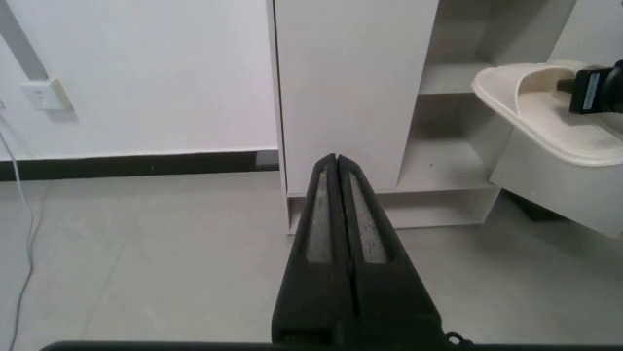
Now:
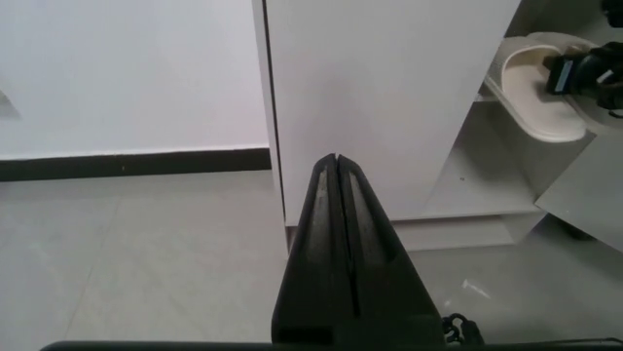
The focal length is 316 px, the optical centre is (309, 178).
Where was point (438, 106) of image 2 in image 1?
[394, 91]
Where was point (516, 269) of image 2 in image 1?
[481, 242]
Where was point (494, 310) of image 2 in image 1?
[462, 271]
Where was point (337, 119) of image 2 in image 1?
[325, 100]
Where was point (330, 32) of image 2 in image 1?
[318, 38]
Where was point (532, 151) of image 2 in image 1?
[481, 140]
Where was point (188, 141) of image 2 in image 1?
[208, 144]
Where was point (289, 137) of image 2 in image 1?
[292, 114]
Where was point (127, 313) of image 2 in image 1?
[156, 275]
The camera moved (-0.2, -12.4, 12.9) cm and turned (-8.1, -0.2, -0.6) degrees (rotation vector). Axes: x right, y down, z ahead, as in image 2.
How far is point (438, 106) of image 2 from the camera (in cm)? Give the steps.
Same point in image 1: (394, 91)
Lens distortion: small
Corrected for the turn = (394, 91) rotated by (8.1, 0.2, 0.6) degrees = (401, 42)
Disparity in y = 42 − 106 = -64 px
Pixels from centre = 42 − 178 = -136 px
Depth = (focal length × move down − pixels from centre × move ahead) / disparity = (316 × (-12.4) − (-136) × 12.9) / (-64) = (-3918.4 − (-1754.4)) / (-64) = -2164 / (-64) = 33.8 cm
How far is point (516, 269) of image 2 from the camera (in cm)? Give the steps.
Same point in image 1: (481, 242)
Lens distortion: small
Corrected for the turn = (481, 242) rotated by (8.1, 0.2, 0.6) degrees = (479, 198)
Disparity in y = 198 − 269 = -71 px
Pixels from centre = 198 − 178 = 20 px
Depth = (focal length × move down − pixels from centre × move ahead) / disparity = (316 × (-12.4) − 20 × 12.9) / (-71) = (-3918.4 − 258) / (-71) = -4176.4 / (-71) = 58.8 cm
